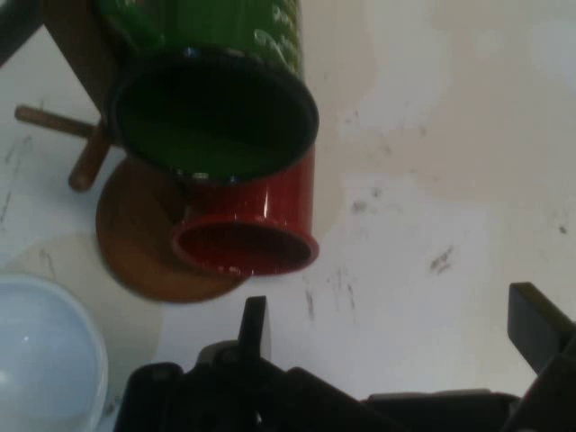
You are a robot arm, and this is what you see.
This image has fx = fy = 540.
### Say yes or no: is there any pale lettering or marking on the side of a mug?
Yes

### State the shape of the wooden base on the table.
Round, like a disc

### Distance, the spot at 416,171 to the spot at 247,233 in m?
0.163

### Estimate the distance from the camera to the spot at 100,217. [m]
0.455

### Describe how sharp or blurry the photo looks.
Slightly blurry and soft

